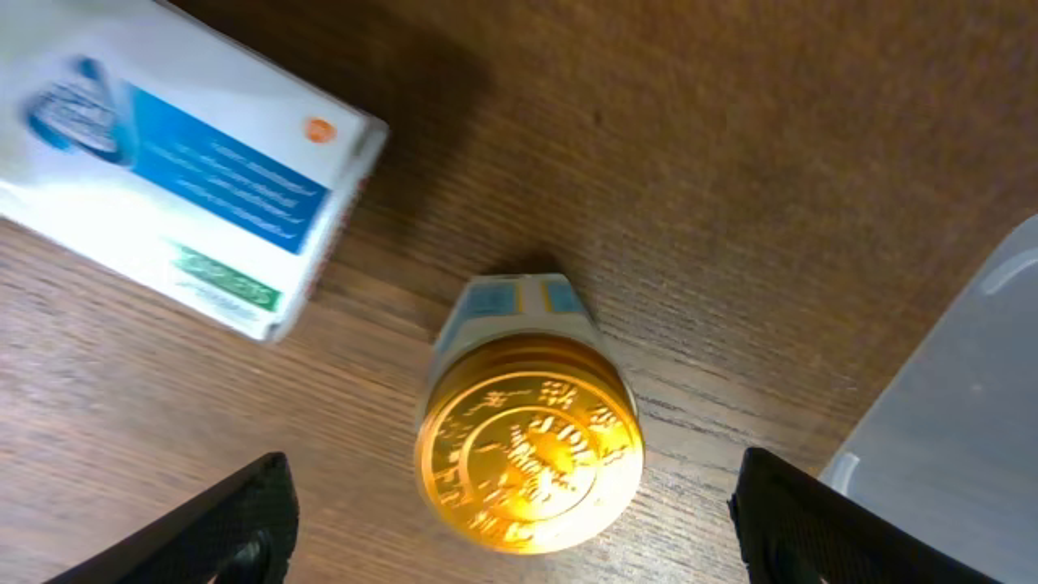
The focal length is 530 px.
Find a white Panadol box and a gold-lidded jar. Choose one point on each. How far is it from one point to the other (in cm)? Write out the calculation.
White Panadol box: pixel (185, 163), depth ≈ 9.3 cm
Gold-lidded jar: pixel (527, 448), depth ≈ 8.6 cm
Offset across the image ≈ 7.8 cm
Depth offset = 9.3 - 8.6 = 0.7 cm
Total distance = √(offset across the image² + depth offset²) = √(7.8² + 0.7²) = 7.8 cm
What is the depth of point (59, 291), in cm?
12.8
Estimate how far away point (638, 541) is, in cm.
15.9
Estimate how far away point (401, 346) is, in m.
0.14
